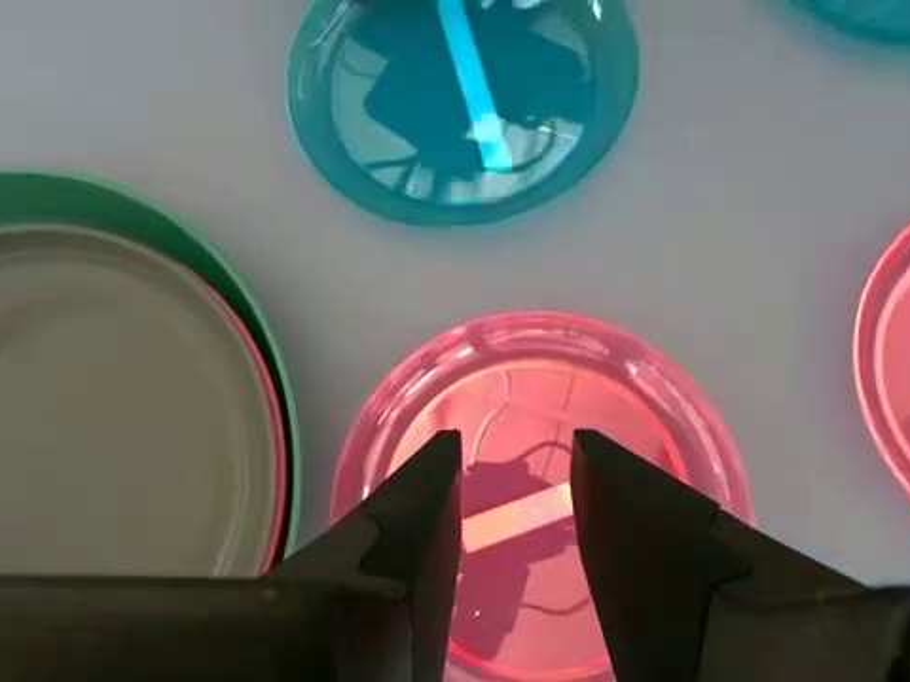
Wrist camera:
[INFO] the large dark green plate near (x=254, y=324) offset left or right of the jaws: left by 3 inches
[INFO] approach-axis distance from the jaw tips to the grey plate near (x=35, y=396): 4 inches
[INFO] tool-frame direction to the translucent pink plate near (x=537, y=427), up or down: down
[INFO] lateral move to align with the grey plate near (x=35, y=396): left by 7 inches
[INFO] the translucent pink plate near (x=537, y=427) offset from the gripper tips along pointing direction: 4 inches
